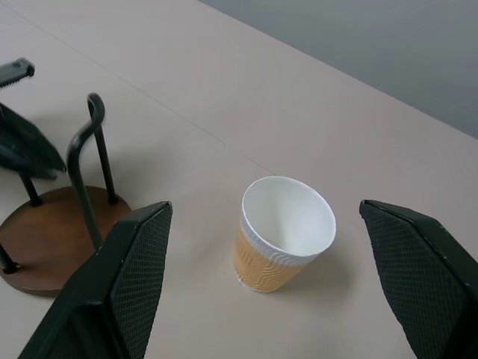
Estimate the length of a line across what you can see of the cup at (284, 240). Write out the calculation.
Physical size ~ 9.2 cm
Opposite edges: (277, 288), (294, 180)
Size in the image = sqrt((294 - 277)**2 + (288 - 180)**2) = 109 px
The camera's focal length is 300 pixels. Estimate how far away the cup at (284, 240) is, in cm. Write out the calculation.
Distance from the camera = focal length * physical size / size in the image = 300 * 9.2 / 109 = 25.3 cm
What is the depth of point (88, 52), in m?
0.465
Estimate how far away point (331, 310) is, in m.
0.267
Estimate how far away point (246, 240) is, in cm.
21.9
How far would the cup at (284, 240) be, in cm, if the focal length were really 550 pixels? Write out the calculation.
Distance from the camera = focal length * physical size / size in the image = 550 * 9.2 / 109 = 46.4 cm
